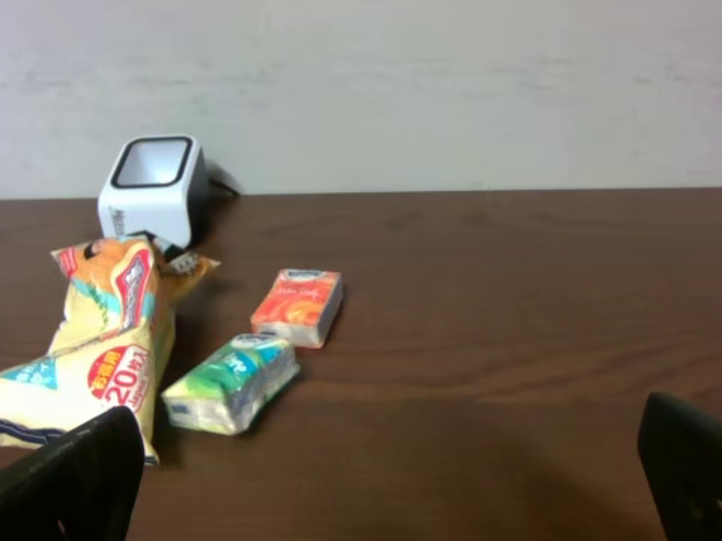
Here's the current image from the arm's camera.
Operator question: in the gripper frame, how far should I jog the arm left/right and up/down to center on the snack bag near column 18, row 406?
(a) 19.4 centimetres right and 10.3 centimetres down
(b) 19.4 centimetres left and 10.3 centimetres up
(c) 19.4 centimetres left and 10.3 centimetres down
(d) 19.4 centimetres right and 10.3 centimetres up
c
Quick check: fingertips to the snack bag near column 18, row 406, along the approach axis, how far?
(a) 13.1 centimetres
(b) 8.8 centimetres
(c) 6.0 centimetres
a
